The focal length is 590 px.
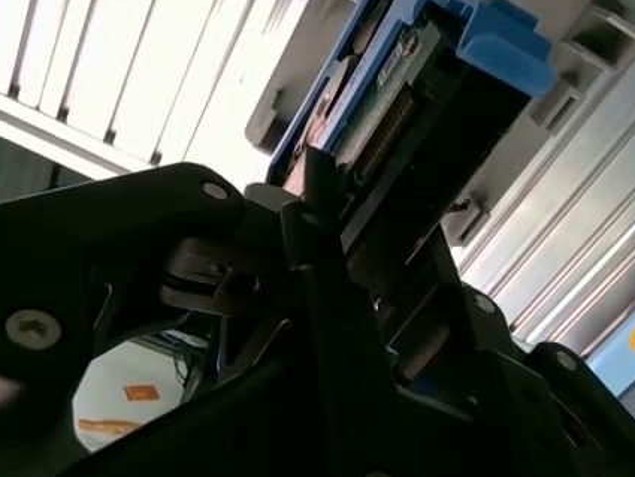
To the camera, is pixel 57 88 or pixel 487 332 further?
pixel 57 88

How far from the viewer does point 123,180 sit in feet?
0.334

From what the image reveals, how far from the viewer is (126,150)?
0.484 meters

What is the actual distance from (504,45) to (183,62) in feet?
1.225

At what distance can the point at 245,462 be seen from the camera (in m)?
0.069

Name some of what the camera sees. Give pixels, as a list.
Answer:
- disk (422, 65)

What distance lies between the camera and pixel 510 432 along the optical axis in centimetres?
8.3

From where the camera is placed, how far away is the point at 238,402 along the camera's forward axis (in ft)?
0.251

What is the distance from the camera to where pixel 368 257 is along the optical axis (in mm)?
133

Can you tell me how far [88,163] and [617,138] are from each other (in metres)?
0.422

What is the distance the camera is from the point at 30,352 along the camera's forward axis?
0.067 meters

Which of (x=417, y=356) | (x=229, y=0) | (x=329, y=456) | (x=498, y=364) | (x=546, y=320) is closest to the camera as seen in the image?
(x=329, y=456)

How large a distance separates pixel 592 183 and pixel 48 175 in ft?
4.187

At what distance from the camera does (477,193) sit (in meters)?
0.476

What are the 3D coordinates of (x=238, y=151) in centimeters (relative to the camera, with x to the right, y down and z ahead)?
(-6.4, -7.0, 47.9)

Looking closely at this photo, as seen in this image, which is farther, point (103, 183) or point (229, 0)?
point (229, 0)

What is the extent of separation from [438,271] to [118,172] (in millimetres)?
416

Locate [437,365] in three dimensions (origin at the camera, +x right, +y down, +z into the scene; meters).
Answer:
(0.024, 0.026, 0.119)
